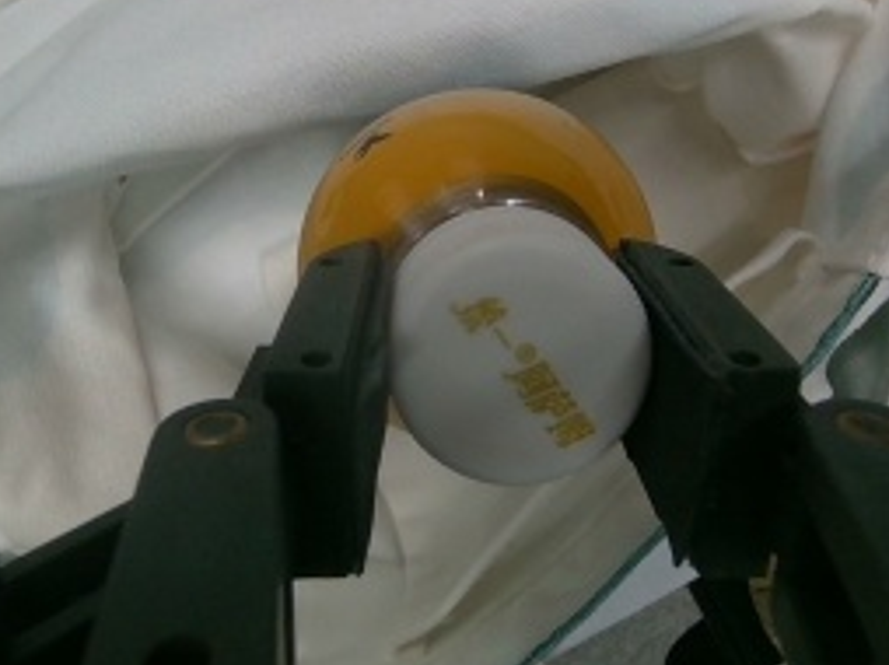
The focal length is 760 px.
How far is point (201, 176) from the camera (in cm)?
23.7
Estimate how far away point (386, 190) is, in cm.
11.7
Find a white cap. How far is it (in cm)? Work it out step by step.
Location: (516, 309)
Endpoints: (521, 208), (521, 481)
Apparent size = 481 − 208 = 273 px
Actual size ≈ 3.3 cm
Distance = focal length × actual size / apparent size = 760 × 3.3 / 273 = 9.2 cm
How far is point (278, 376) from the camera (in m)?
0.074
